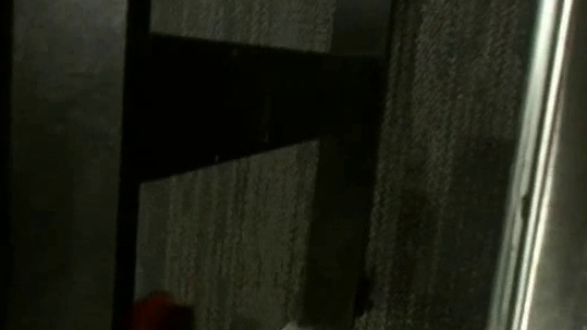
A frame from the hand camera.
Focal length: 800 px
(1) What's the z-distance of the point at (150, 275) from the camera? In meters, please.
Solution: About 1.186 meters
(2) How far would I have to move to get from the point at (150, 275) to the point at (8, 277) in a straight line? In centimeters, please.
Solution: About 94.5 centimeters
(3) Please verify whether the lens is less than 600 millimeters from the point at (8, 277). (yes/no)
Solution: Yes
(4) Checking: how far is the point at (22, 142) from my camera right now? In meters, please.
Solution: About 0.249 meters
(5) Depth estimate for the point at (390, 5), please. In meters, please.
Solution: About 0.983 meters
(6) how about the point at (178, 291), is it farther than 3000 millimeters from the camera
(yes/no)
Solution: No
